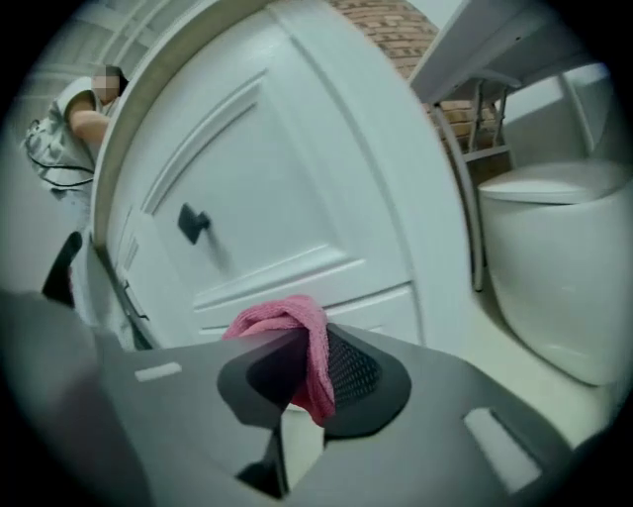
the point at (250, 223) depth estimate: 11.3 cm
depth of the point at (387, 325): 11.1 cm
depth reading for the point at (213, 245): 12.8 cm
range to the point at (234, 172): 10.0 cm
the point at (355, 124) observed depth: 7.5 cm
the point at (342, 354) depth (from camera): 7.8 cm
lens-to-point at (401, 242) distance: 9.4 cm
